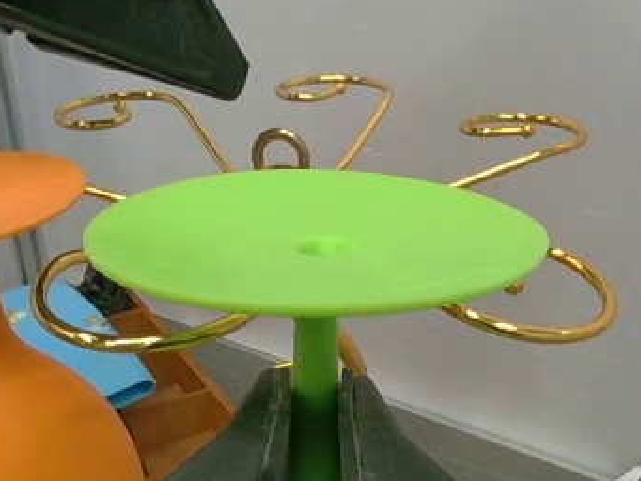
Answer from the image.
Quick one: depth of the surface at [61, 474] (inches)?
9.6
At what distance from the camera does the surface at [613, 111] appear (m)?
0.526
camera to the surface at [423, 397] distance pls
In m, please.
0.700
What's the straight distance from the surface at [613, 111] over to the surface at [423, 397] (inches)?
12.5
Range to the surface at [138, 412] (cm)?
59.0
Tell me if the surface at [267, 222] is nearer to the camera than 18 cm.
Yes.
